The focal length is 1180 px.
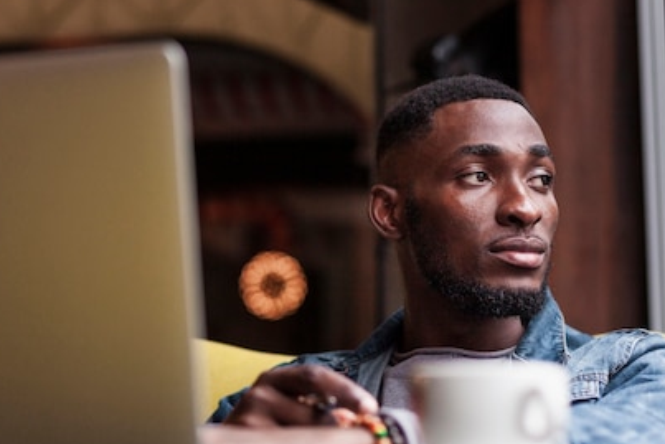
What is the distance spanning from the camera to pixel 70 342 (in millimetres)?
751

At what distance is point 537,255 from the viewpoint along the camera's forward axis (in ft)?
5.64

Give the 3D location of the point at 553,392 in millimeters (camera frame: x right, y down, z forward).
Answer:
(163, 126, 880)

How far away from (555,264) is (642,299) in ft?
0.92

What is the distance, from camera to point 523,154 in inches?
70.2

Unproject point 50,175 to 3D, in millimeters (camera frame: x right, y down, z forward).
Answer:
(-179, -29, 749)

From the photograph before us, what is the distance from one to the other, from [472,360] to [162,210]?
1106mm

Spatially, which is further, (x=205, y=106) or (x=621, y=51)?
(x=205, y=106)

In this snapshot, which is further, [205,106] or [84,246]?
[205,106]

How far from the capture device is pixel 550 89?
110 inches

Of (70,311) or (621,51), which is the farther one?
(621,51)

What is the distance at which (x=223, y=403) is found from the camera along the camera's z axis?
177cm

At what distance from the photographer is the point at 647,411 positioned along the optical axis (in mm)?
1109

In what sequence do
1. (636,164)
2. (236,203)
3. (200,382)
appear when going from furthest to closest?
(236,203) > (636,164) > (200,382)

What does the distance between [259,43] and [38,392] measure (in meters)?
6.37

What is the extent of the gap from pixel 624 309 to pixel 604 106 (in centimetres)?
45

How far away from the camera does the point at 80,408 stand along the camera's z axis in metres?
0.75

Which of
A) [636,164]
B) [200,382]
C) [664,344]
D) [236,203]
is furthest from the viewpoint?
[236,203]

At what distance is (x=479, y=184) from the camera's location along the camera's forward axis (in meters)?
1.79

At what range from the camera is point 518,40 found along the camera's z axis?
3.27 meters

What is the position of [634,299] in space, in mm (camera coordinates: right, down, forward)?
(635, 163, 2505)

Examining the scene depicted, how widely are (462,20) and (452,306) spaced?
2.34 metres

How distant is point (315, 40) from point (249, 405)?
587 cm
